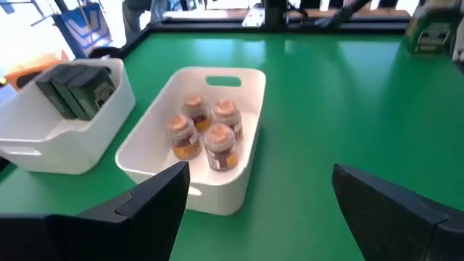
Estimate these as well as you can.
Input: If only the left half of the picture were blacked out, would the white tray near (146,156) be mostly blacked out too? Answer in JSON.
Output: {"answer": "yes"}
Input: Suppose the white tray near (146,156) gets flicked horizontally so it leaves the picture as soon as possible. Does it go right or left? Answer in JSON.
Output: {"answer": "left"}
